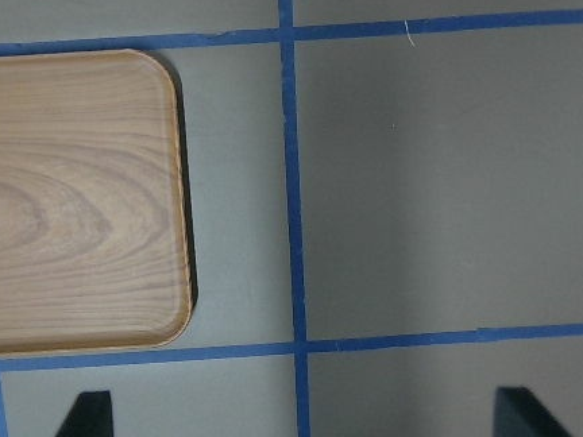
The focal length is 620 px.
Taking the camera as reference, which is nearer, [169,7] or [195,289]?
[169,7]

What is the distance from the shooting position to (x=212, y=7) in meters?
0.429

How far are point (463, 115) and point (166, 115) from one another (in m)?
0.216

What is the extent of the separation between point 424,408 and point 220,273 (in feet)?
0.649

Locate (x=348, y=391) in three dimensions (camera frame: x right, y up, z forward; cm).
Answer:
(4.5, -13.7, 51.0)

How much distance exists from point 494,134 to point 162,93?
245 millimetres

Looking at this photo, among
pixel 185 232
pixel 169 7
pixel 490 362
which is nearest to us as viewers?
pixel 169 7

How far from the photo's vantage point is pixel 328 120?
45.6 centimetres

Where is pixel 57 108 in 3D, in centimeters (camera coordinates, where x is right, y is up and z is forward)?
(-16.8, 7.9, 43.6)

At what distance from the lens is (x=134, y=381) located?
0.495m

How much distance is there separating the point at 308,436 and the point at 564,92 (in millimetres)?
330

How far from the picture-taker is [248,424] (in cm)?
51.2

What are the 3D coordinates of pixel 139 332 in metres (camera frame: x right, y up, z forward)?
(-0.117, -0.088, 0.483)

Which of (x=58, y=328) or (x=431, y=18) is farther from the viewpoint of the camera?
(x=58, y=328)

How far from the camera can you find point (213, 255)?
0.475 meters

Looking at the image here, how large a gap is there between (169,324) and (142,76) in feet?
0.622

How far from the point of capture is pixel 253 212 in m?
0.468

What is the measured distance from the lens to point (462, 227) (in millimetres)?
483

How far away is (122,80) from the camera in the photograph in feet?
1.425

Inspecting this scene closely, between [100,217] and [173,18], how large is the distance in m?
0.156

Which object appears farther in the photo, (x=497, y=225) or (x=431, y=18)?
(x=497, y=225)

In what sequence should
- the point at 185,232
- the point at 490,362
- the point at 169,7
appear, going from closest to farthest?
the point at 169,7 → the point at 185,232 → the point at 490,362

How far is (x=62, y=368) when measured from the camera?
19.22 inches
